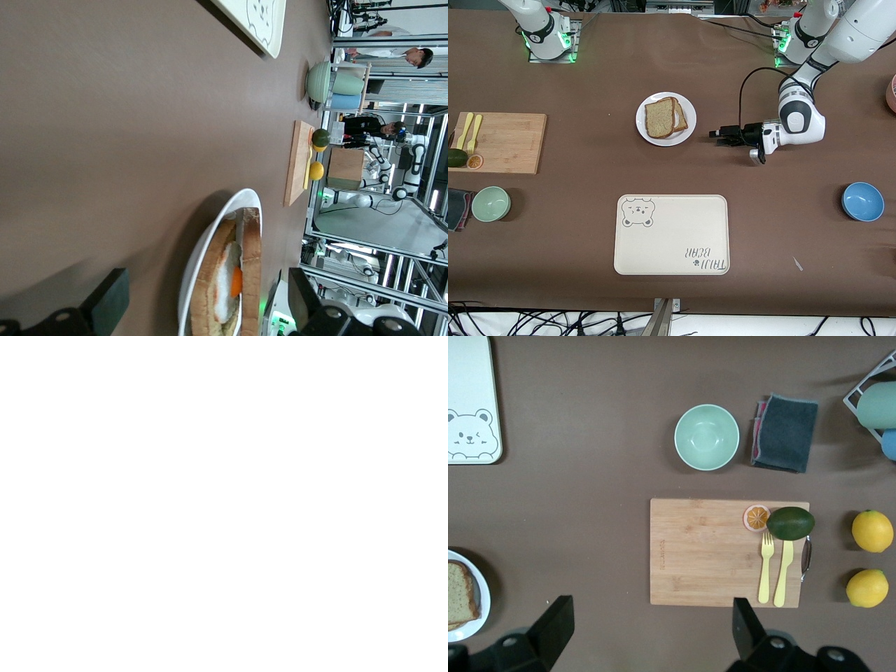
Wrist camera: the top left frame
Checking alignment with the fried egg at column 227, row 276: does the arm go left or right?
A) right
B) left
A)
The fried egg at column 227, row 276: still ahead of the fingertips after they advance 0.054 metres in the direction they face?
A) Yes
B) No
A)
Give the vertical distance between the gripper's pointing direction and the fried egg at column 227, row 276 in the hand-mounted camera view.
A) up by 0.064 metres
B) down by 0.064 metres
B)
